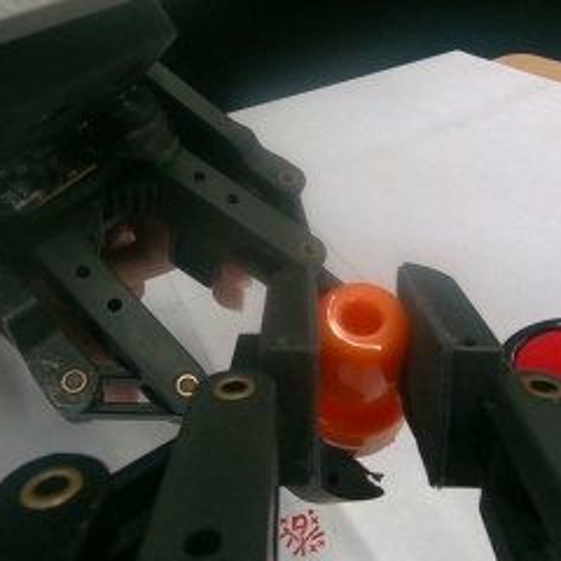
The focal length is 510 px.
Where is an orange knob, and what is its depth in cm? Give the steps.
Position in the image: (363, 314)
Opposite edges: (361, 454), (365, 284)
Size in the image = √((365 - 361)² + (454 - 284)²) = 170 px
Real size ≈ 3.2 cm
Distance from the camera = focal length × real size / size in the image = 510 × 3.2 / 170 = 9.6 cm
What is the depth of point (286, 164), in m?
0.140
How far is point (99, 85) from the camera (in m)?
0.105
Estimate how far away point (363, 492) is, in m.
0.095
